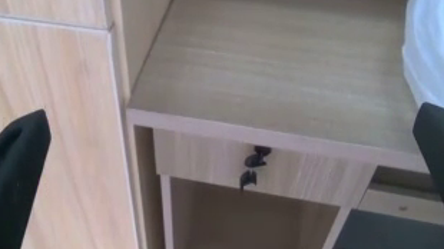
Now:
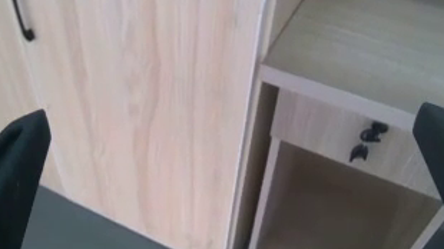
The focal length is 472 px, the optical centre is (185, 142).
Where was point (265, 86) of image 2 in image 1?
[138, 128]
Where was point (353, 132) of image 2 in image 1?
[237, 159]
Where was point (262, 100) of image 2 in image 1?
[139, 142]
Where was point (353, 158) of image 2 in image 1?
[243, 183]
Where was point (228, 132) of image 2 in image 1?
[112, 178]
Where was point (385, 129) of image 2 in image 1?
[268, 152]
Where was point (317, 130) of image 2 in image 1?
[202, 162]
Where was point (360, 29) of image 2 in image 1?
[224, 46]
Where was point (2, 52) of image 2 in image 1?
out of view
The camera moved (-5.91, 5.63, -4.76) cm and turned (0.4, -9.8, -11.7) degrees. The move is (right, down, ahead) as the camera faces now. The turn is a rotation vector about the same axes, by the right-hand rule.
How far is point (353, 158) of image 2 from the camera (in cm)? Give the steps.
Same point in image 1: (243, 183)
Lens distortion: small
With the camera's turn undone = (243, 183) rotated by (-0.4, 9.8, 11.7) degrees = (317, 208)
Shift in y = 208 - 158 = 50 px
Pixels from centre = 208 - 142 = 66 px
Depth = (focal length * move down - pixels from centre * move ahead) / shift = (472 * 5.63 - 66 * (-4.76)) / 50 = (2657.36 - (-314.16)) / 50 = 2971.52 / 50 = 59.4 cm
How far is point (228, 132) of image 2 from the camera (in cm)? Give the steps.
Same point in image 1: (112, 178)
Lens distortion: small
With the camera's turn undone = (112, 178) rotated by (-0.4, 9.8, 11.7) degrees = (187, 174)
Shift in y = 174 - 132 = 42 px
Pixels from centre = 174 - 142 = 32 px
Depth = (focal length * move down - pixels from centre * move ahead) / shift = (472 * 5.63 - 32 * (-4.76)) / 42 = (2657.36 - (-152.32)) / 42 = 2809.68 / 42 = 66.9 cm
